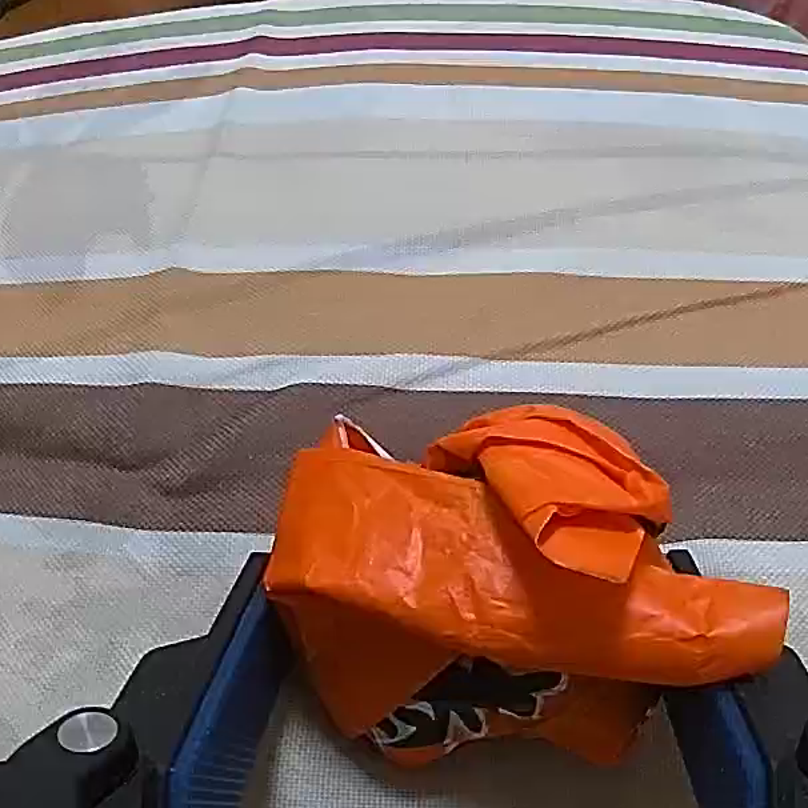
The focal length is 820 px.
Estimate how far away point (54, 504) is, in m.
0.13
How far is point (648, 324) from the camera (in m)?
0.16
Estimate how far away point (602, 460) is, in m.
0.10
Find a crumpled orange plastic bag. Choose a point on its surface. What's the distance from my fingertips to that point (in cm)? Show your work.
Where the fingertips would meet: at (480, 597), depth ≈ 12.9 cm
Crumpled orange plastic bag: at (511, 578), depth ≈ 9.0 cm
Ahead = object depth − fingertip depth = 9.0 − 12.9 = -3.9 cm
Right of the fingertips ≈ 0.3 cm
Down from the fingertips ≈ -1.3 cm
Distance = √(ahead² + right² + down²) = √((-3.9)² + 0.3² + (-1.3)²) = 4.1 cm
